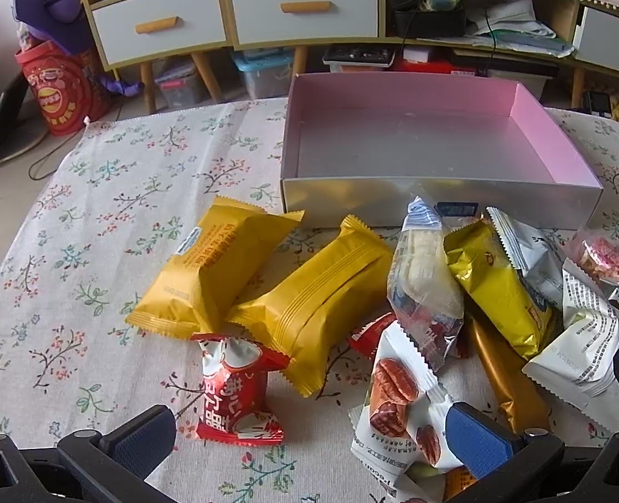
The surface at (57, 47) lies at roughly 38.9 inches from the camera.
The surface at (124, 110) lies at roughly 47.0 inches from the camera.
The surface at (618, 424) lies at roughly 6.8 inches from the camera.
